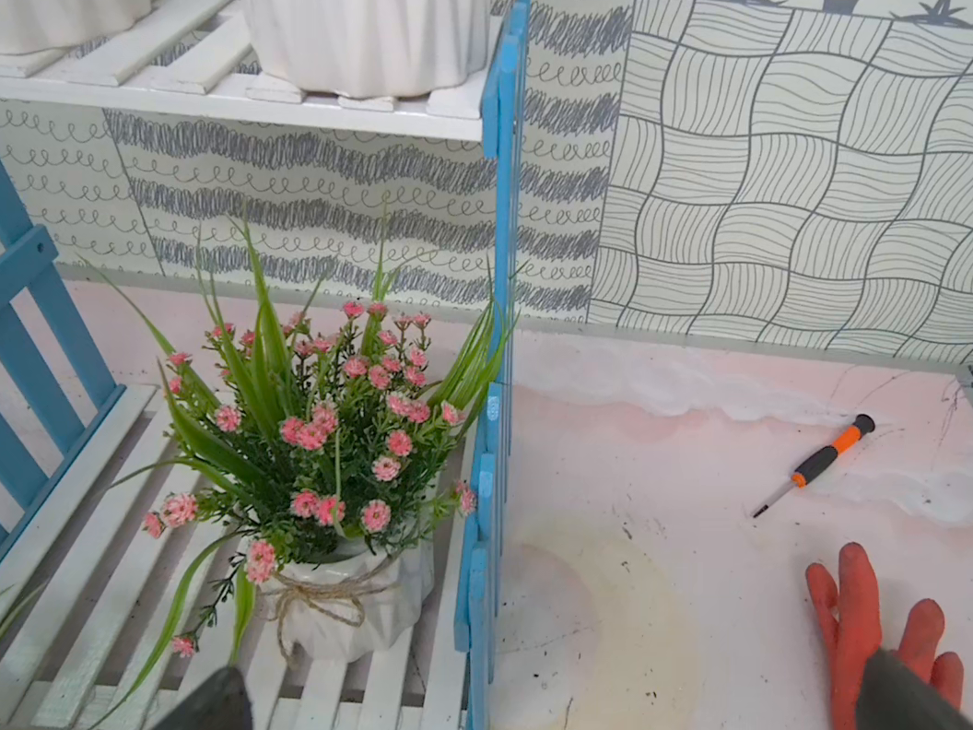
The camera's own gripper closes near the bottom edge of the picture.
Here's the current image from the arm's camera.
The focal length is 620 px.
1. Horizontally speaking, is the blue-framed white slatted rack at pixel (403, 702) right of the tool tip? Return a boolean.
false
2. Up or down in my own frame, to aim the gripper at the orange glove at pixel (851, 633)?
down
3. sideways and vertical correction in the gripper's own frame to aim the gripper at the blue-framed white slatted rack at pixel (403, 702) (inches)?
left 3.0 inches, down 8.6 inches
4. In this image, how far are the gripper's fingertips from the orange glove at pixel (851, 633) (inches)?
roughly 12.7 inches
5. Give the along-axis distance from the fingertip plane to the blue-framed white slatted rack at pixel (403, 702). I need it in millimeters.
roughly 154 millimeters
